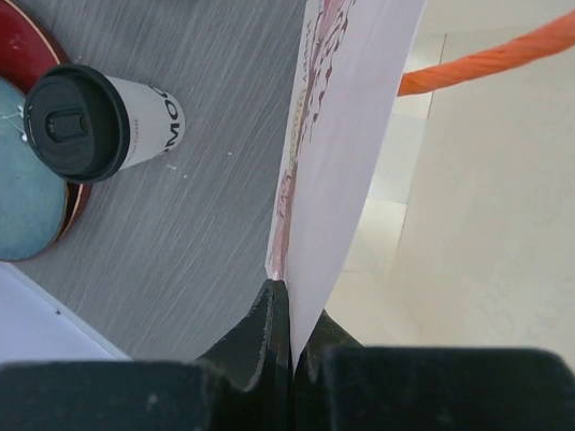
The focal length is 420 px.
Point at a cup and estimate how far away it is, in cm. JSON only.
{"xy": [94, 124], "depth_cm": 29.4}
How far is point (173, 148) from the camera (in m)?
0.423
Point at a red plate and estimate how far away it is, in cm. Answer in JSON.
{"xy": [14, 48], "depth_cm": 44.0}
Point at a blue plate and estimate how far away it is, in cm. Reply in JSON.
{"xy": [10, 199], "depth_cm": 48.5}
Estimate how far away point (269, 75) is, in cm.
37.5
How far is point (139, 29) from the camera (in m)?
0.398
